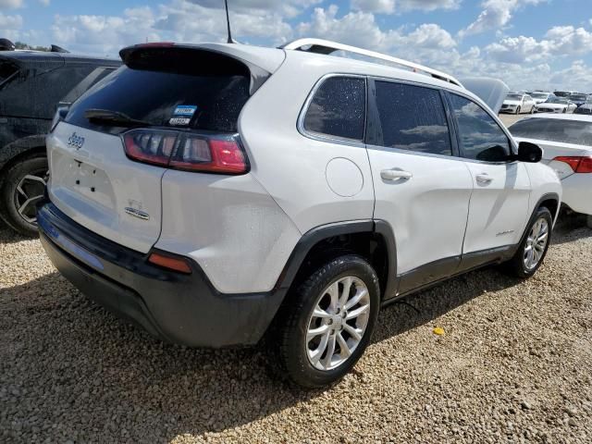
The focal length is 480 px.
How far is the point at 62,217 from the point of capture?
8.40 ft

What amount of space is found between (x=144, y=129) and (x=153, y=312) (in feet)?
2.66

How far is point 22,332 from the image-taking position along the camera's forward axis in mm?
2953

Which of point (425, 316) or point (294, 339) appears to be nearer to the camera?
point (294, 339)

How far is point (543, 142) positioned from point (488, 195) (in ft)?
10.9

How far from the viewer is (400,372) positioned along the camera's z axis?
9.65ft

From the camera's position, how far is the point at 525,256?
4.59 metres

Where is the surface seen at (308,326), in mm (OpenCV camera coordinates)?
(63, 528, 2412)

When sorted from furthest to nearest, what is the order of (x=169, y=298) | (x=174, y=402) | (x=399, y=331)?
(x=399, y=331), (x=174, y=402), (x=169, y=298)

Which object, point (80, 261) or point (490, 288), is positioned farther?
point (490, 288)

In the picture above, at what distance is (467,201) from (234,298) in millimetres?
1963

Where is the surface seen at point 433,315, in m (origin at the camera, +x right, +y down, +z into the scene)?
(1.08, 0.74, 3.75)

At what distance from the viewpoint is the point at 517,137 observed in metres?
7.07

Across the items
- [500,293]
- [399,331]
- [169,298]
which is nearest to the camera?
[169,298]

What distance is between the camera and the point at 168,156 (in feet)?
6.63

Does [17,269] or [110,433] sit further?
[17,269]

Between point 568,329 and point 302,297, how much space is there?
259 cm

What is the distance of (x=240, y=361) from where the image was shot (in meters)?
2.86

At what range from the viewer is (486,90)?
7020 millimetres

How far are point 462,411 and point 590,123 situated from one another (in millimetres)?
5942

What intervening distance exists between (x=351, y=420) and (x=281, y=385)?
43 centimetres

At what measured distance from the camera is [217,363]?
2.82 meters

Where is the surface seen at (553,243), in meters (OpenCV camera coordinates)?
(3.25, 0.27, 6.00)
